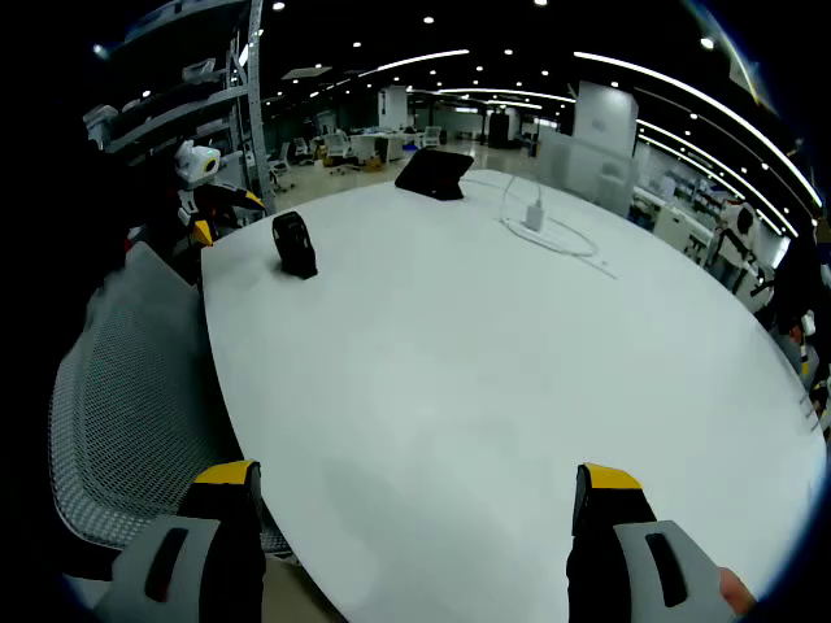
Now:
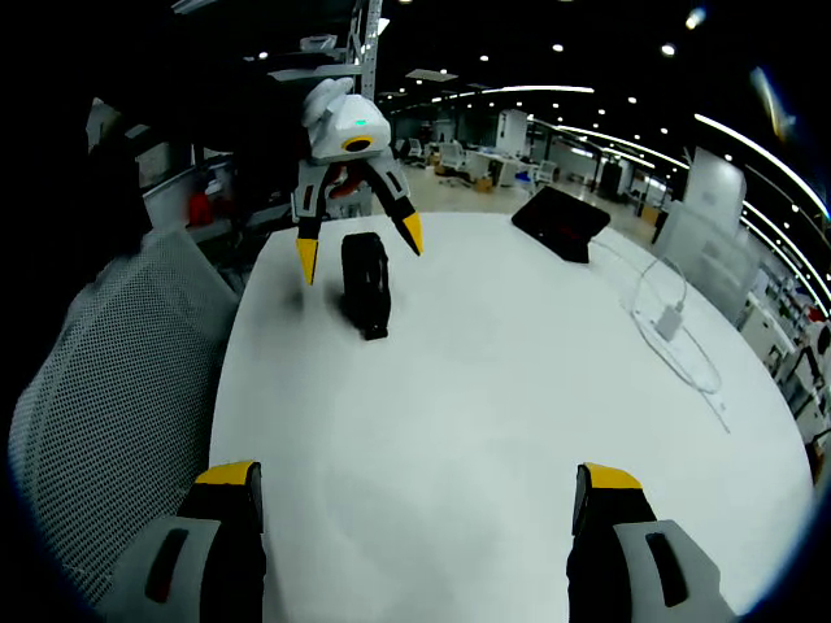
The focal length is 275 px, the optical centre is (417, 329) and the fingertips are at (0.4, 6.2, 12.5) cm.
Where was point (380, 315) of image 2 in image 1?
[309, 263]
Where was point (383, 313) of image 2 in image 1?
[314, 259]
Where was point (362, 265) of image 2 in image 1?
[290, 231]
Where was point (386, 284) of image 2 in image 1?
[308, 241]
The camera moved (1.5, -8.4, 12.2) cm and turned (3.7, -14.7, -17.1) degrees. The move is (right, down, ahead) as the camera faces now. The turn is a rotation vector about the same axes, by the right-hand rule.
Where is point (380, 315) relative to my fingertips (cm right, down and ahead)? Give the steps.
Match in image 1: (309, 263)
Lens distortion: too large to triangulate
Depth by eye ≈ 27.2 cm
Right of the camera = (x − centre x) × depth ÷ focal length = (380 − 417) × 27.2 ÷ 275 = -3.7 cm
Down from the camera = (y − centre y) × depth ÷ focal length = (315 − 329) × 27.2 ÷ 275 = -1.4 cm
Offset = (right, down, depth) − fingertips = (-3.7, -1.4, 27.2) − (0.4, 6.2, 12.5) = (-4.1, -7.6, 14.7) cm
Between the fingers? no
